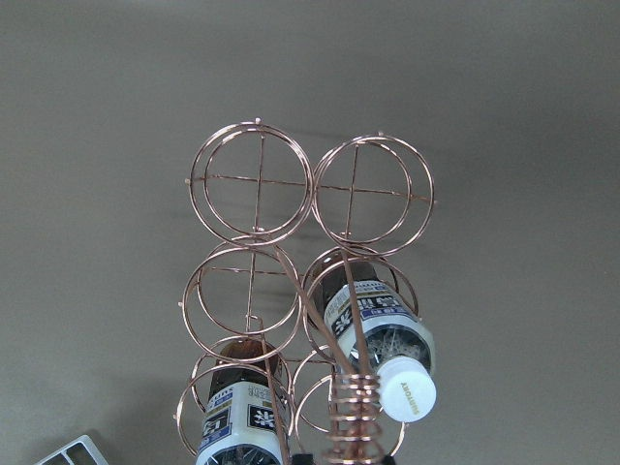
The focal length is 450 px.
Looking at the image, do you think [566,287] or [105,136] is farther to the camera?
[566,287]

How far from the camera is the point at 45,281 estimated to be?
514mm

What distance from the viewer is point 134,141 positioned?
0.502 m

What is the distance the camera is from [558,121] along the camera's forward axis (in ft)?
1.694

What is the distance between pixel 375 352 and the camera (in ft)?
0.944

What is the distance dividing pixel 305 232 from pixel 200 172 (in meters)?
0.138

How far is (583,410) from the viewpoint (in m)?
0.551

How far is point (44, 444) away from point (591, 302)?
0.674 meters

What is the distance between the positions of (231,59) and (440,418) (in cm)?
48.7

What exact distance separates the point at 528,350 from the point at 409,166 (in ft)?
0.867

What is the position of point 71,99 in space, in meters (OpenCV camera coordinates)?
(-0.263, -0.149, 0.494)

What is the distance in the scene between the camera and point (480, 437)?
55.1 centimetres

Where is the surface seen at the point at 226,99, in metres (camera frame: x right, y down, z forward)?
(-0.094, -0.151, 0.501)

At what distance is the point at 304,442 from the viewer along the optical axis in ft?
1.780

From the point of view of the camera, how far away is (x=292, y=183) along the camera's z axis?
51.0cm

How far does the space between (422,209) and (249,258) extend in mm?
209

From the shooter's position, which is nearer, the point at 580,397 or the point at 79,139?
the point at 79,139

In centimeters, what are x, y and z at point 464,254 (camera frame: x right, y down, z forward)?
(18.0, 2.2, 52.7)

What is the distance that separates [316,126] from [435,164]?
143mm

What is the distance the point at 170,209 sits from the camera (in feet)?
1.681
